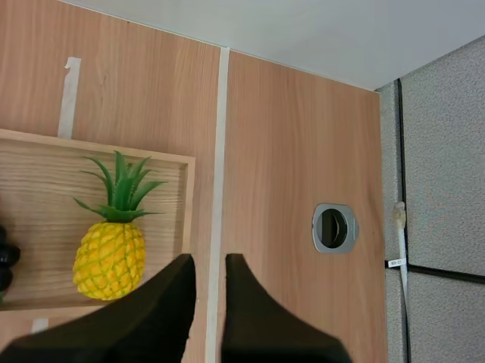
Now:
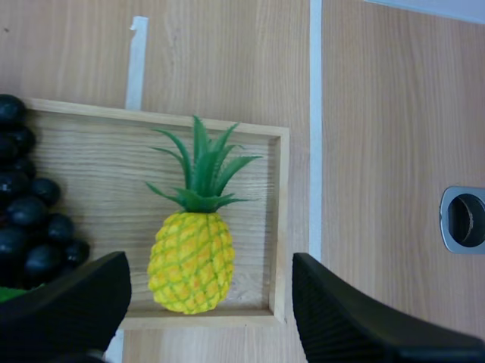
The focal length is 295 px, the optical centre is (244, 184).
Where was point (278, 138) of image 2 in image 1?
[186, 164]
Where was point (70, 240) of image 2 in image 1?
[2, 245]
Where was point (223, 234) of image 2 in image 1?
[136, 239]
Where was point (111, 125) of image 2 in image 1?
[44, 148]
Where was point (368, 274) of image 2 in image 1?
[256, 269]
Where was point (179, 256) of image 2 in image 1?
[100, 256]
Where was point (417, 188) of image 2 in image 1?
[296, 204]
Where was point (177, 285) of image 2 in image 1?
[97, 277]
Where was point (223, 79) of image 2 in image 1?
[144, 114]
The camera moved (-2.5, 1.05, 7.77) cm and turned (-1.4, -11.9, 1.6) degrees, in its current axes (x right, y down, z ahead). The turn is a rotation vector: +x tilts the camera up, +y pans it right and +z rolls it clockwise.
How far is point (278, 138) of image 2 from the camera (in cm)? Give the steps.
Same point in image 1: (186, 164)
Lens distortion: small
Corrected for the turn = (186, 164) rotated by (1.4, 11.9, -1.6) degrees = (247, 158)
Disparity in x = 247 - 278 = -31 px
Pixels from centre = 247 - 244 = 3 px
Depth = (focal length × move right - pixels from centre × move ahead) / disparity = (295 × (-2.5) - 3 × 7.77) / (-31) = (-737.5 - 23.31) / (-31) = -760.81 / (-31) = 24.5 cm
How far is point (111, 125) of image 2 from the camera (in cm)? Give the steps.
Same point in image 1: (44, 148)
Lens distortion: small
Corrected for the turn = (44, 148) rotated by (1.4, 11.9, -1.6) degrees = (122, 149)
Disparity in y = 149 - 125 = 24 px
Pixels from centre = 149 - 184 = -35 px
Depth = (focal length × move down - pixels from centre × move ahead) / disparity = (295 × 1.05 - (-35) × 7.77) / 24 = (309.75 - (-271.95)) / 24 = 581.7 / 24 = 24.2 cm
